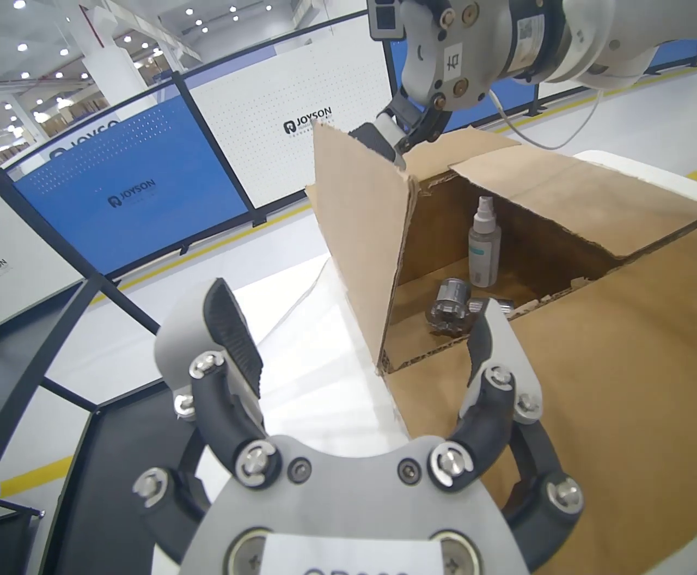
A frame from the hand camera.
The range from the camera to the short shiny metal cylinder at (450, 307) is 31.5 cm.
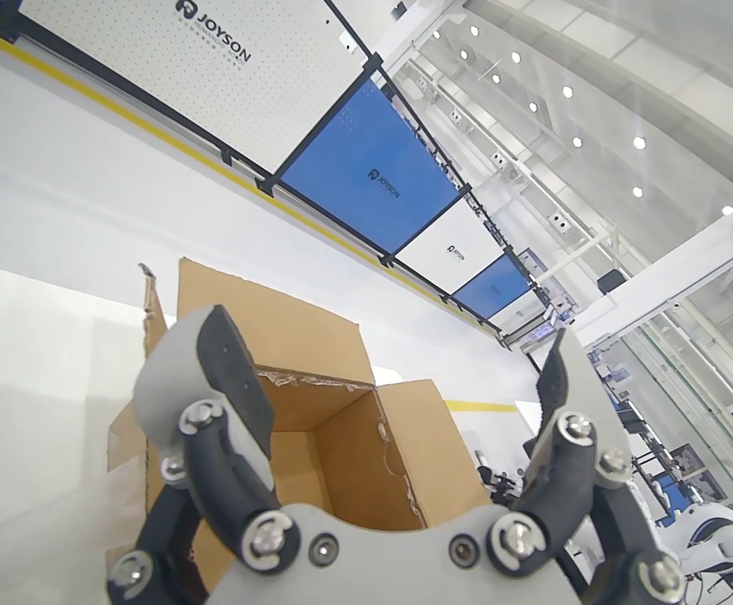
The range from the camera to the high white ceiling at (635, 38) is 595.8 cm.
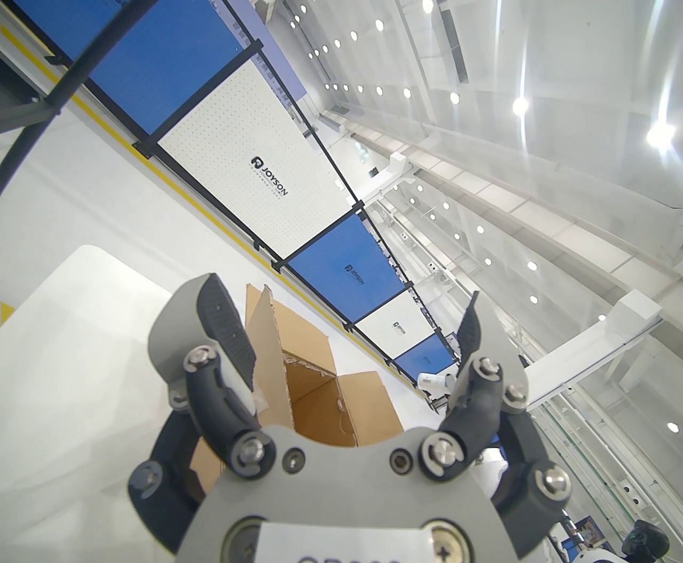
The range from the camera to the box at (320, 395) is 63.2 cm.
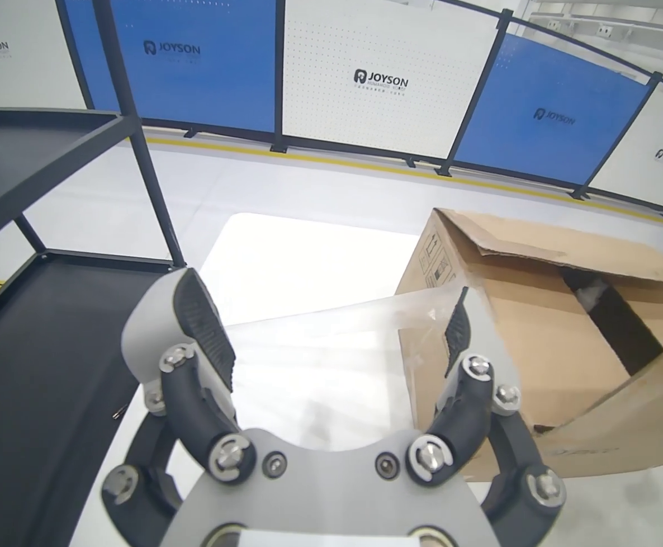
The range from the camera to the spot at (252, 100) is 205.6 cm.
